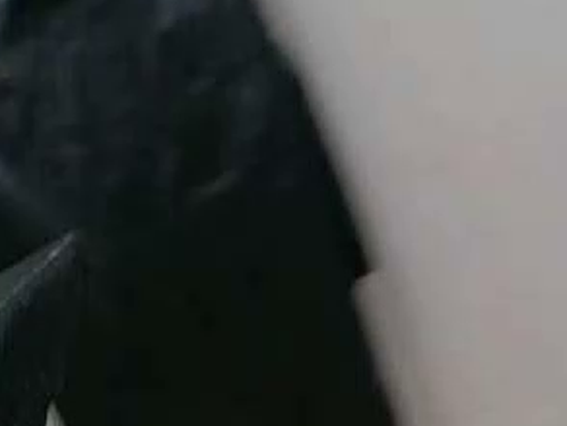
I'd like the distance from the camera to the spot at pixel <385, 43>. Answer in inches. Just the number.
19.5
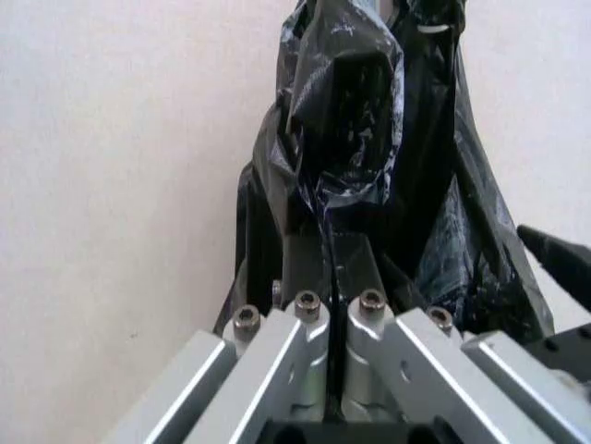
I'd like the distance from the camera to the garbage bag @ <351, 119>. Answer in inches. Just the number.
5.0
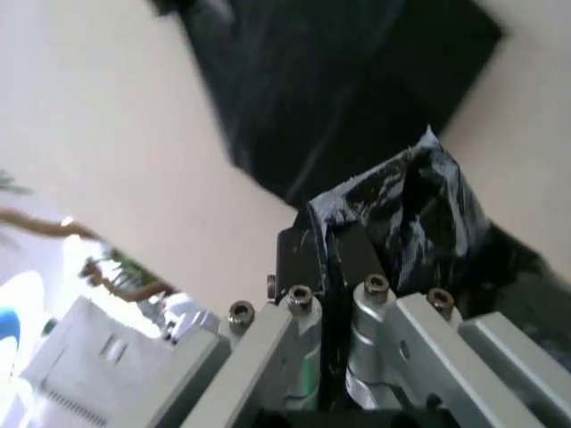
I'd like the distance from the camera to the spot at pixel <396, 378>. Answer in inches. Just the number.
3.2
